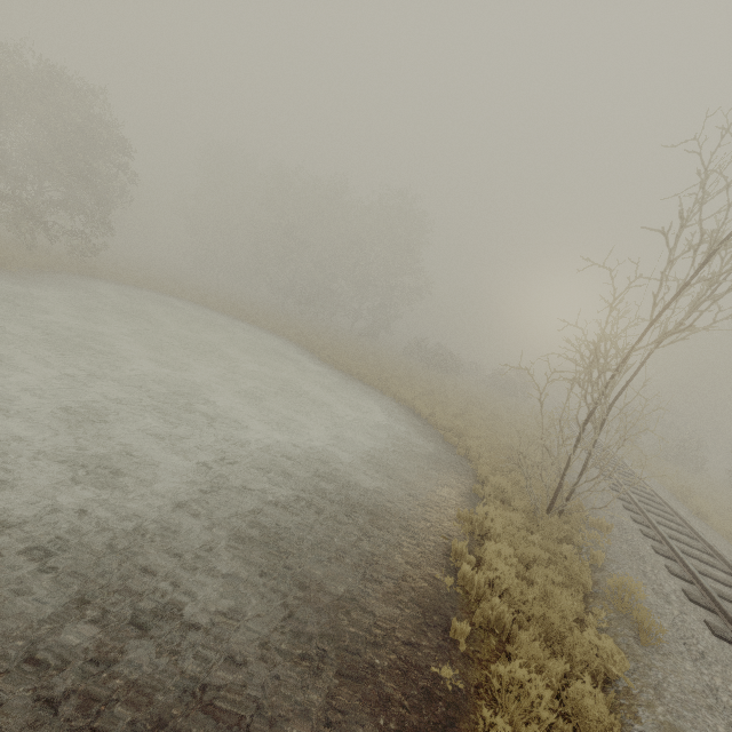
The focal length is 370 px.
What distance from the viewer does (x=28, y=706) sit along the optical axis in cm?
311

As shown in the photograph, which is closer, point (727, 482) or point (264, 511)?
point (264, 511)

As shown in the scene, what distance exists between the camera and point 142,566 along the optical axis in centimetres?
477

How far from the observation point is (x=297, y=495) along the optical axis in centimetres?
757

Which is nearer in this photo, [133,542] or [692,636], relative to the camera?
[133,542]

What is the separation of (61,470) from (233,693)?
182 inches

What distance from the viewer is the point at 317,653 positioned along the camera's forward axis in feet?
14.4

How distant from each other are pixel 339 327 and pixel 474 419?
1324 inches

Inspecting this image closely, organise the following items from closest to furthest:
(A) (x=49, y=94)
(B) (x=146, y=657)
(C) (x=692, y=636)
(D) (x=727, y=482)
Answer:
(B) (x=146, y=657) → (C) (x=692, y=636) → (A) (x=49, y=94) → (D) (x=727, y=482)

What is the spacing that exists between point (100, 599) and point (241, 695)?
196 centimetres

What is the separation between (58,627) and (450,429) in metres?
14.6

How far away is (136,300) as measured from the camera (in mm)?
22547

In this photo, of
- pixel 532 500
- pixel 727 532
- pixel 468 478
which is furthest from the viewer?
pixel 727 532

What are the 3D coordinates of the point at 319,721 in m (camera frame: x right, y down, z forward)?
(-0.47, 3.59, 3.70)

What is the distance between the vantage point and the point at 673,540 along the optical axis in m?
10.4

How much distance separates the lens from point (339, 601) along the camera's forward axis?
5.25 m

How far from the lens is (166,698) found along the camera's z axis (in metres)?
3.48

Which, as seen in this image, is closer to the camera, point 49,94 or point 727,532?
point 727,532

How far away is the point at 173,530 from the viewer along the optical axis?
5.55 meters

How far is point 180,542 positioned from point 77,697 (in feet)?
6.97
